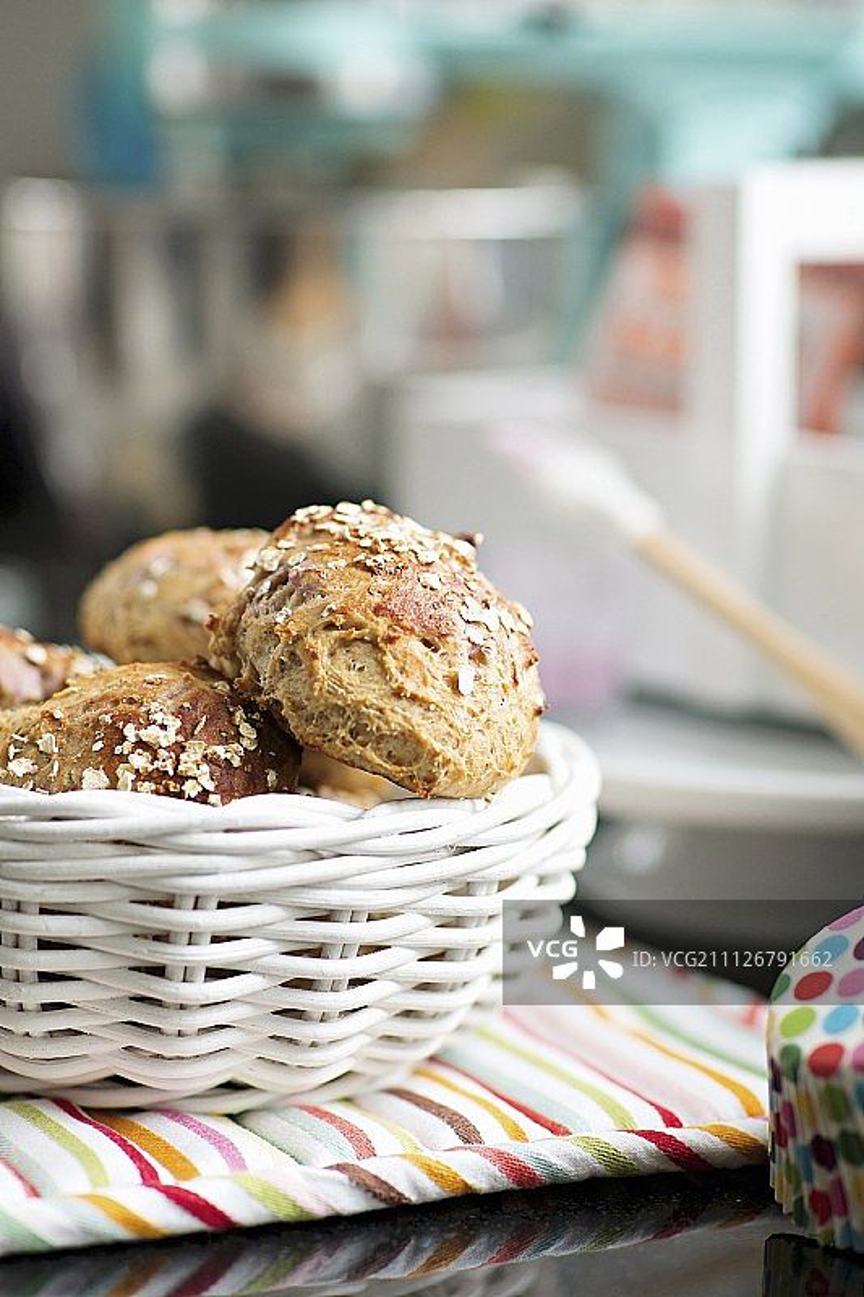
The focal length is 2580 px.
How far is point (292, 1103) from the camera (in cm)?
71.9
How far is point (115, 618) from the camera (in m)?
0.784
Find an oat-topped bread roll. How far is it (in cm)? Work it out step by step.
Location: (384, 650)
Edges: (258, 563), (530, 748)
Span in pixels = sqrt((530 - 258)**2 + (748 - 563)**2) = 329 px
Real span ~ 8.8 cm
Distance from the camera = focal length * real span / span in pixels = 2580 * 8.8 / 329 = 69.0 cm
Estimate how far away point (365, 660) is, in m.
0.684
